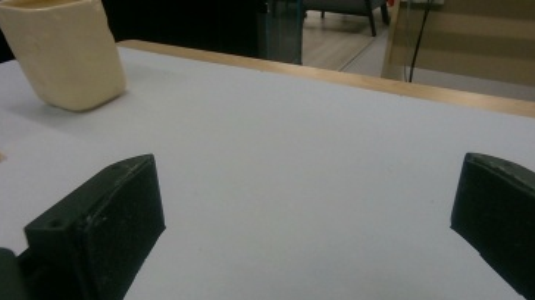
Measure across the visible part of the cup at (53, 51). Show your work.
Physical size ≈ 10.2 cm
Edge pixels: (19, 63), (110, 33)
Apparent size = √((110 - 19)² + (63 - 33)²) = 96 px
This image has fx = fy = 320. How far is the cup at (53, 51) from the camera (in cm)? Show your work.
Distance from the camera = focal length × physical size / apparent size = 320 × 10.2 / 96 = 34.0 cm
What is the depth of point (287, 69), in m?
0.54
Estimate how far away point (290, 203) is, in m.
0.25
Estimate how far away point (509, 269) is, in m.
0.08
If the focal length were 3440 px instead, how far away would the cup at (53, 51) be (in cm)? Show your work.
Distance from the camera = focal length × physical size / apparent size = 3440 × 10.2 / 96 = 365.5 cm
